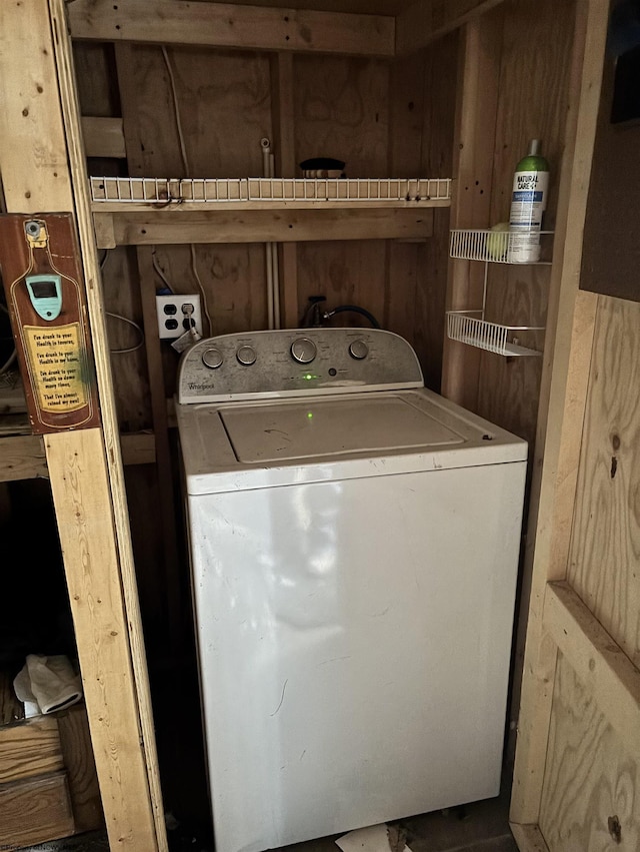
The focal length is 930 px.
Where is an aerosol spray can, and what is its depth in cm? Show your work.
Location: (528, 206)
Edges: (521, 263), (535, 139)
Size in the image = sqrt((535 - 521)**2 + (263 - 139)**2) = 125 px
Physical size ~ 25.1 cm
Depth = focal length * physical size / size in the image = 930 * 25.1 / 125 = 186.7 cm
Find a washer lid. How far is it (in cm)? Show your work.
Location: (332, 439)
Edges: (182, 445), (521, 439)
Size in the image = sqrt((521 - 182)**2 + (445 - 439)**2) = 339 px
Physical size ~ 70.3 cm
Depth = focal length * physical size / size in the image = 930 * 70.3 / 339 = 192.9 cm
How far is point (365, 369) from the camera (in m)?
2.326
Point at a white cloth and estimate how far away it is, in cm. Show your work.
Location: (48, 683)
Edges: (15, 677), (81, 689)
Size in the image = sqrt((81 - 15)**2 + (689 - 677)**2) = 67 px
Physical size ~ 14.0 cm
Depth = focal length * physical size / size in the image = 930 * 14.0 / 67 = 194.3 cm
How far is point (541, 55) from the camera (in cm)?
193.2
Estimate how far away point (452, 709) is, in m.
2.056
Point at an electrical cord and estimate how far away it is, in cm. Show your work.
Location: (186, 175)
Edges: (162, 45), (210, 333)
Size in the image = sqrt((210 - 162)**2 + (333 - 45)**2) = 292 px
Physical size ~ 73.5 cm
Depth = focal length * physical size / size in the image = 930 * 73.5 / 292 = 234.1 cm
